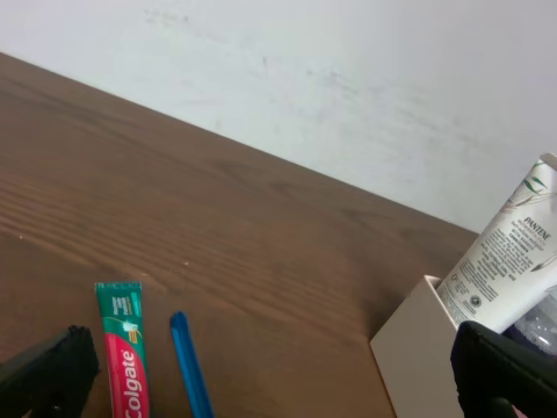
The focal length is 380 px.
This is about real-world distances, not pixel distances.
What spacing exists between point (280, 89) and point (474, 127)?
30.7cm

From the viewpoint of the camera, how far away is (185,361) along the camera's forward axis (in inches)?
10.40

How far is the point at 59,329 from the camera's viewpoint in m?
0.251

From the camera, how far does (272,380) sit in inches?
11.23

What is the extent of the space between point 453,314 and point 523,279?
0.055 meters

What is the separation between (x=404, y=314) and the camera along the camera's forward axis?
0.329m

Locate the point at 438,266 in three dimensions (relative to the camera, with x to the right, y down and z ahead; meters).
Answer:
(0.224, 0.081, 0.537)

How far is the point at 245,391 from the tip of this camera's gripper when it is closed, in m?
0.200

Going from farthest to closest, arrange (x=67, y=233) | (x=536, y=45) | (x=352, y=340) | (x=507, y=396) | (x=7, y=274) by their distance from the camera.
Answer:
1. (x=536, y=45)
2. (x=352, y=340)
3. (x=67, y=233)
4. (x=7, y=274)
5. (x=507, y=396)

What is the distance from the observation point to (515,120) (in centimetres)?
58.8

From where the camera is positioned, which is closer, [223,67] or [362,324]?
[362,324]

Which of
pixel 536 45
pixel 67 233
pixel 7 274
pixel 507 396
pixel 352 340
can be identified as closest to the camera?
pixel 507 396

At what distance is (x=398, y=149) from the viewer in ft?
2.020

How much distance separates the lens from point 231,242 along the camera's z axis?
1.314 ft

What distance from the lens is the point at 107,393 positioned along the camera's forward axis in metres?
0.232

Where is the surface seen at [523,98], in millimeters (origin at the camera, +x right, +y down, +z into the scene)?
(365, -165, 570)

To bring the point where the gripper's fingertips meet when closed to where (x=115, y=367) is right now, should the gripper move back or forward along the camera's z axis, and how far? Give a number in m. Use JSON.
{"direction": "forward", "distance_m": 0.136}

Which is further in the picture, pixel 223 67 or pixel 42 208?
pixel 223 67

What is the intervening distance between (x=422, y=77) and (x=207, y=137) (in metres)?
0.334

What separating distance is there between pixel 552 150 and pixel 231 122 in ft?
1.687

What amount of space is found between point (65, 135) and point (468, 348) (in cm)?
47.8

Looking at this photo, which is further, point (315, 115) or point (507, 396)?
point (315, 115)

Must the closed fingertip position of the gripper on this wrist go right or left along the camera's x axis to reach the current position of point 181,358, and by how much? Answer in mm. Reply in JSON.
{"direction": "left", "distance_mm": 65}

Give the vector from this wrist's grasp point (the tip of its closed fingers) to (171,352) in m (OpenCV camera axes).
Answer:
(-0.074, 0.070, 0.176)

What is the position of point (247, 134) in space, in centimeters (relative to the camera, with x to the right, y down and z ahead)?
(-5.0, -12.1, 60.9)

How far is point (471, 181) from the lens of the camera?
642 mm

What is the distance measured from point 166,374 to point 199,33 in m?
0.461
